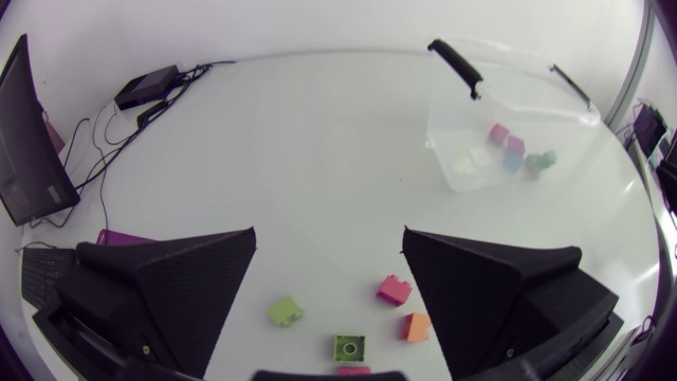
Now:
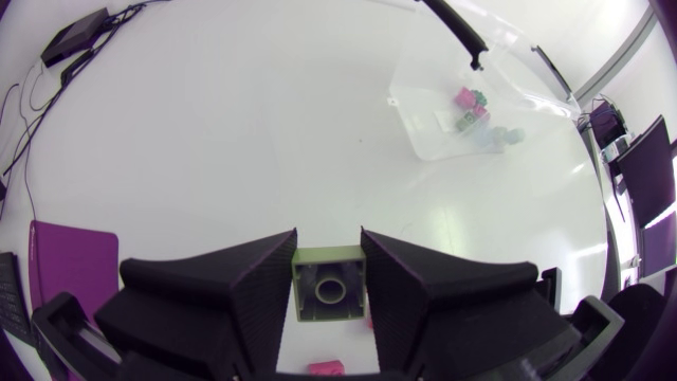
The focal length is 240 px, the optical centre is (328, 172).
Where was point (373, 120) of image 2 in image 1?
[412, 161]
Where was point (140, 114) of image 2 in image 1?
[215, 157]
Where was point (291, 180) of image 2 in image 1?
[340, 211]
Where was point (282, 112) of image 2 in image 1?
[335, 158]
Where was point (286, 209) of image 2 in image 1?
[334, 233]
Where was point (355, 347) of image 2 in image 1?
[386, 357]
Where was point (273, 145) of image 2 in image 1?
[326, 184]
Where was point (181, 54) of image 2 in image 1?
[249, 111]
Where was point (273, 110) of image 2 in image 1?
[327, 156]
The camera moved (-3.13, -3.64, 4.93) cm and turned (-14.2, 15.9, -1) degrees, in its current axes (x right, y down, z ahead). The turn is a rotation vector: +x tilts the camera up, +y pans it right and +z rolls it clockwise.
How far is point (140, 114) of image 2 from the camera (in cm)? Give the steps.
Match in image 1: (215, 157)
Lens distortion: too large to triangulate
Estimated depth ≈ 25.7 cm
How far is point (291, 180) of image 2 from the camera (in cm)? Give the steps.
Match in image 1: (340, 211)
Lens distortion: small
Without the rotation = (340, 211) rotated by (14.2, -15.9, 1) degrees = (272, 151)
Disparity in y = 151 − 180 = -29 px
Pixels from centre = 151 − 172 = -21 px
Depth = (focal length × move down − pixels from centre × move ahead) ÷ disparity = (240 × (-3.64) − (-21) × 4.93) ÷ (-29) = (-873.6 − (-103.53)) ÷ (-29) = -770.07 ÷ (-29) = 26.6 cm
